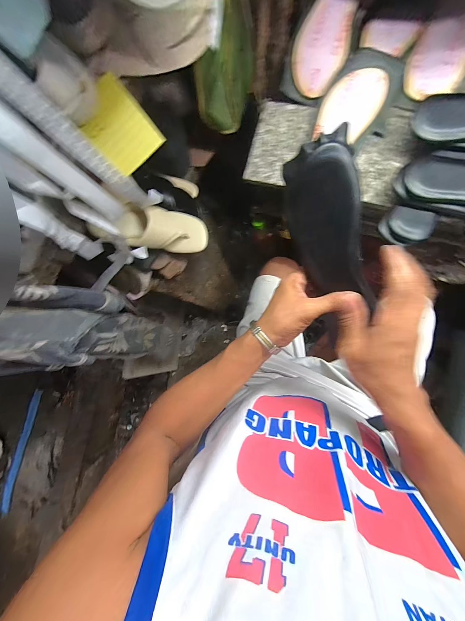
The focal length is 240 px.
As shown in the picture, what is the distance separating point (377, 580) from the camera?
0.573ft

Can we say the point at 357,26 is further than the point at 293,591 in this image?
Yes

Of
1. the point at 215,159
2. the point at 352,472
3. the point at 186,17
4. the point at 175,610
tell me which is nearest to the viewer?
the point at 175,610

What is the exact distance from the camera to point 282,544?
0.609ft

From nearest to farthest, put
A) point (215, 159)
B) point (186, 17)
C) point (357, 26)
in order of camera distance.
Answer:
1. point (186, 17)
2. point (357, 26)
3. point (215, 159)

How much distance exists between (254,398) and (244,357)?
0.288 feet

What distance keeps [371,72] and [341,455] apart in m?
0.587

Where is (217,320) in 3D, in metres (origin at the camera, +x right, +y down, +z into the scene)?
(-0.066, 0.044, 1.103)

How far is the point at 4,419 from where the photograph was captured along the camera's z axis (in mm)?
1061

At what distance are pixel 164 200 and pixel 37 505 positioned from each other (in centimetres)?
132.3

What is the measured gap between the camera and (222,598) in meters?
0.155

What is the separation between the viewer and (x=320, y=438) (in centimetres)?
32.1

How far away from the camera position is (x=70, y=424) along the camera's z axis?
980mm

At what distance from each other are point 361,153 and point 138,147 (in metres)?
0.375

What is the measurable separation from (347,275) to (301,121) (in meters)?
0.329

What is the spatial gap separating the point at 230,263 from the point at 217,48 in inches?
29.84

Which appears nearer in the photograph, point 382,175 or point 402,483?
point 402,483

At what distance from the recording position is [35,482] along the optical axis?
1.016m

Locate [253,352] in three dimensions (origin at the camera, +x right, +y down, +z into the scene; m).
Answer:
(0.030, 0.060, 0.352)

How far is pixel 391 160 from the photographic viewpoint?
1.391 ft

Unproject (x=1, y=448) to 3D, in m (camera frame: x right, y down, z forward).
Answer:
(-1.000, 0.596, 1.063)

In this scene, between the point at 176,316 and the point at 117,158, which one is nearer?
the point at 117,158

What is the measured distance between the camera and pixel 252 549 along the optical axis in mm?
178
